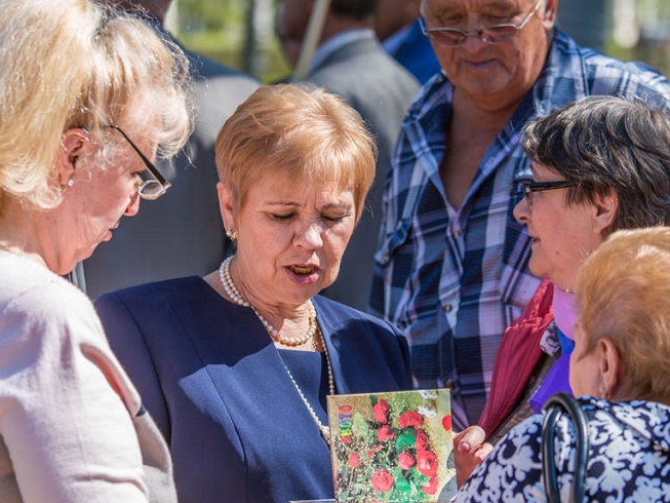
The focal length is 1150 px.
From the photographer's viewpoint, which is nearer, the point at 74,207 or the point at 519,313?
the point at 74,207

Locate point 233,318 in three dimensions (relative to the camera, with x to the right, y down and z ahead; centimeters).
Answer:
(-24, 16, 268)

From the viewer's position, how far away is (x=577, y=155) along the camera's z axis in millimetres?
2704

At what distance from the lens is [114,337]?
256cm

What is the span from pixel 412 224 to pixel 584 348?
68.2 inches

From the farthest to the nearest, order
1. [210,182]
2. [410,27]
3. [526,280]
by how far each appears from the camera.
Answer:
[410,27]
[210,182]
[526,280]

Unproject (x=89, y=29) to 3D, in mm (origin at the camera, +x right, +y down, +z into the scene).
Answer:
(-422, -382, 1966)

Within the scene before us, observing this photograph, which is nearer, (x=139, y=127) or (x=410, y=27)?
(x=139, y=127)

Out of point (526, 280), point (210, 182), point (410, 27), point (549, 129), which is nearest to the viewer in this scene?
point (549, 129)

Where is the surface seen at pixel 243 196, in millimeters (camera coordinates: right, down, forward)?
(-215, -129, 2701)

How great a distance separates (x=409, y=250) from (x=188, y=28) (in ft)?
6.20

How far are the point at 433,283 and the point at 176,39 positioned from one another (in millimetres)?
1147

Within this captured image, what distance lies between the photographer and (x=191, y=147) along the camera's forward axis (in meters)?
3.74

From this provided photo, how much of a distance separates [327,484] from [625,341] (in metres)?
0.87

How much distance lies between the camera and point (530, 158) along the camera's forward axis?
283 cm

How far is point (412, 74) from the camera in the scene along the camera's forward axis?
5.87 metres

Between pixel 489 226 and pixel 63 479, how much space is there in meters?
2.02

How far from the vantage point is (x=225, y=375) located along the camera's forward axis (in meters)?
2.57

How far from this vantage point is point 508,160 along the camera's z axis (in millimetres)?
3551

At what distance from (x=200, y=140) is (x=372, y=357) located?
1469 mm

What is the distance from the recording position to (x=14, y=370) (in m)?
1.77

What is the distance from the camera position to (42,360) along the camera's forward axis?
5.82 feet
